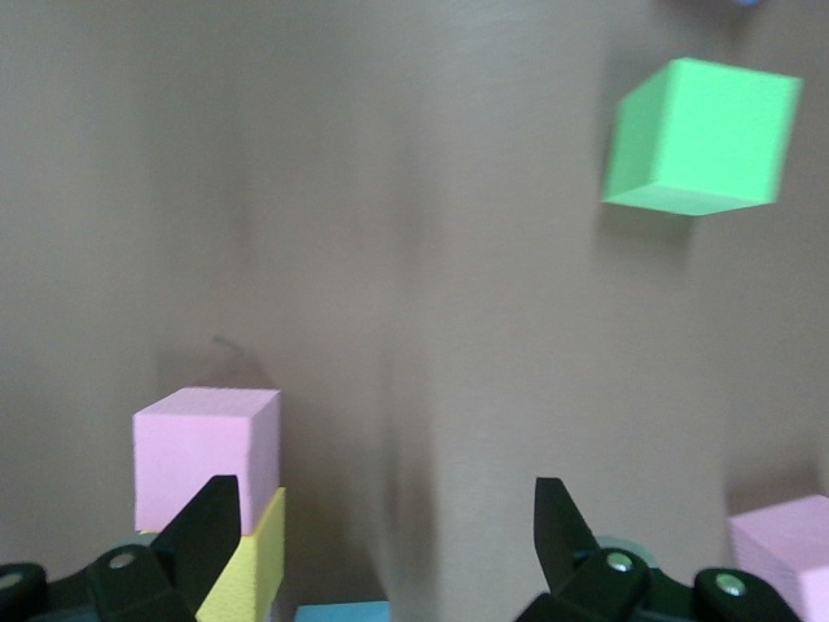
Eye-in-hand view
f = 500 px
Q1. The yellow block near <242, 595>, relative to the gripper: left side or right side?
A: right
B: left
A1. B

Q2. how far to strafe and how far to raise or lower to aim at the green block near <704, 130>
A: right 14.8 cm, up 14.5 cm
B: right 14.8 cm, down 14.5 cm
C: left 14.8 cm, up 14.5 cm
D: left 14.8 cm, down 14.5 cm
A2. A

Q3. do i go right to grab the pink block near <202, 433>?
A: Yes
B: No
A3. B

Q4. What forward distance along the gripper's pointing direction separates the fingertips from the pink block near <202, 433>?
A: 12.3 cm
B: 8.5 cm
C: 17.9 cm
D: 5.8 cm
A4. B

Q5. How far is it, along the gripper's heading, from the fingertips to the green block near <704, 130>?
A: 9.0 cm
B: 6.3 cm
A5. A

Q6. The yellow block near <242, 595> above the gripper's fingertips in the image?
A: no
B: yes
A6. A

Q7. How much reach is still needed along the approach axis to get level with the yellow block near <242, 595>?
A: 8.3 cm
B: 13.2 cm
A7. A

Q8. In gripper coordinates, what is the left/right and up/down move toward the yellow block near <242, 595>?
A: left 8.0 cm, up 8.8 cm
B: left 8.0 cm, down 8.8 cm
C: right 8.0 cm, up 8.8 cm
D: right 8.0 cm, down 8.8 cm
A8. B

